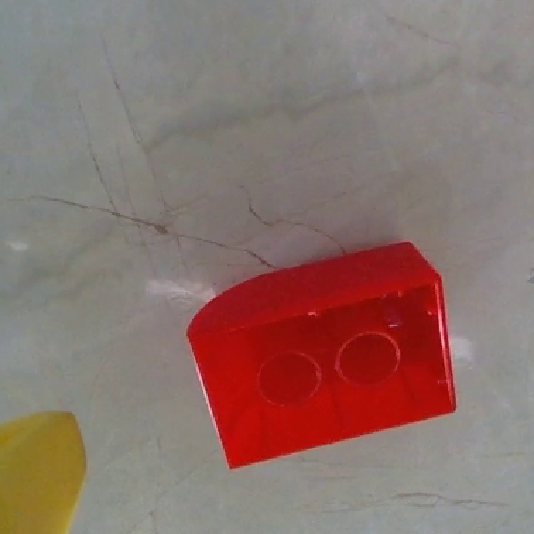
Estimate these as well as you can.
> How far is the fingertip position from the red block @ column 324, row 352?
1.7 cm
